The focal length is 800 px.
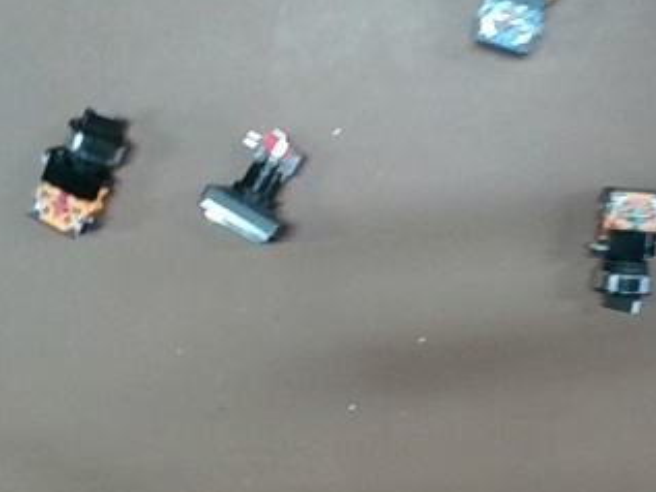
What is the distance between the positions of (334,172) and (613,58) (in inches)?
7.28

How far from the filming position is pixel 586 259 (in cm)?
49.7

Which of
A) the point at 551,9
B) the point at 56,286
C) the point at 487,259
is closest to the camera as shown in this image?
the point at 551,9

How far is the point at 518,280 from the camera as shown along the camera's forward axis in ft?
1.658

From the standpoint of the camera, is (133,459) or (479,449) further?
(133,459)

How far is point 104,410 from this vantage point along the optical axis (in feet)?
1.854

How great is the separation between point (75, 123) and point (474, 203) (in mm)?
246

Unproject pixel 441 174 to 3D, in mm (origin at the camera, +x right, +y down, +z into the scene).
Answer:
(72, -45, 502)

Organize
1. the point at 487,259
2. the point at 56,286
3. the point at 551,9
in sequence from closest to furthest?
the point at 551,9
the point at 487,259
the point at 56,286

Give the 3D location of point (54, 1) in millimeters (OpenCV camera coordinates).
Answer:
(-164, -148, 519)

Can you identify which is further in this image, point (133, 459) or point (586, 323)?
point (133, 459)

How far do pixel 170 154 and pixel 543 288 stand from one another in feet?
0.825

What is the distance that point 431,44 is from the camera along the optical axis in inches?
19.24

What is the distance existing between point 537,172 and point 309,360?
0.193 m

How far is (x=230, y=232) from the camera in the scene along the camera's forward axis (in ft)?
1.735

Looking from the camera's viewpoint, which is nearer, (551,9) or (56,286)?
(551,9)

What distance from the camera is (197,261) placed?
0.536 metres

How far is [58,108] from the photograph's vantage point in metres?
0.531

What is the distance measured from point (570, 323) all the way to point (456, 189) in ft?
0.378

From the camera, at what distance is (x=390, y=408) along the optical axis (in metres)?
0.534

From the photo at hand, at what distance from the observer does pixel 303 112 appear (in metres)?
0.508

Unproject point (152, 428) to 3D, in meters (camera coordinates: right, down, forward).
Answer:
(-0.119, 0.126, 0.563)

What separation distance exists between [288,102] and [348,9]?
0.219ft
